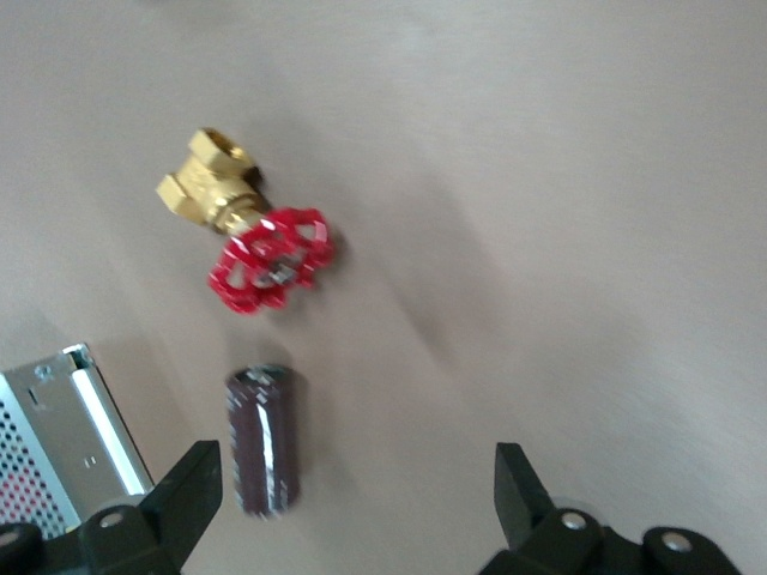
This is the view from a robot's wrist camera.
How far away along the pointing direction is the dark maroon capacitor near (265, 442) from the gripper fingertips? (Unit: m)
0.039 m.

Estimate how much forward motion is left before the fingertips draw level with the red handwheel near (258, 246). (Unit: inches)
0.2 in.

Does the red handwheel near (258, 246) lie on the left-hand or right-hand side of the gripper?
Left.

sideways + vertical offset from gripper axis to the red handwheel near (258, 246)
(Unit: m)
0.035 m left; 0.078 m up.

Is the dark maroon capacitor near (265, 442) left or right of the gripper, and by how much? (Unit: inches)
1.7 in left.

